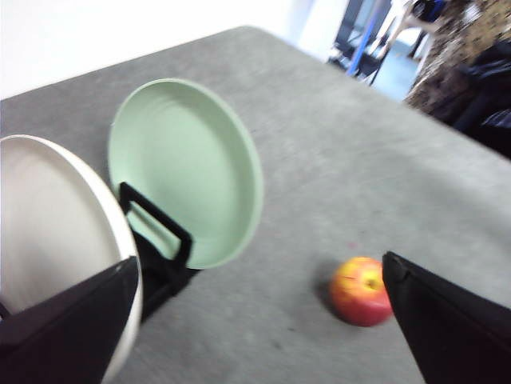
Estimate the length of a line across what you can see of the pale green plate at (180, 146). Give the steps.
Actual size ≈ 19.6 cm
Opposite edges: (125, 101), (252, 232)
Size in pixels = √((252 - 125)² + (232 - 101)²) = 182 px
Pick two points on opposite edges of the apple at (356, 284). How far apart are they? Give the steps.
Actual size ≈ 7.4 cm
Opposite edges: (351, 258), (366, 325)
Size in pixels = √((366 - 351)² + (325 - 258)²) = 69 px
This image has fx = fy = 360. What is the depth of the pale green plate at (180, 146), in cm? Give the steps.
Depth = focal length · actual size / size in pixels = 360 · 19.6 / 182 = 38.8 cm
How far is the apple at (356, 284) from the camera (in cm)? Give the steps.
Depth = focal length · actual size / size in pixels = 360 · 7.4 / 69 = 38.6 cm
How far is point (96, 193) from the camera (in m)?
0.262
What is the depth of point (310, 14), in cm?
121.2
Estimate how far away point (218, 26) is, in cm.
86.9
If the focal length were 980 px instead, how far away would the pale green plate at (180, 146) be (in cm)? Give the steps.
Depth = focal length · actual size / size in pixels = 980 · 19.6 / 182 = 105.5 cm
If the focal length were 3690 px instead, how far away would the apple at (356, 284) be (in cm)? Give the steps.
Depth = focal length · actual size / size in pixels = 3690 · 7.4 / 69 = 395.7 cm
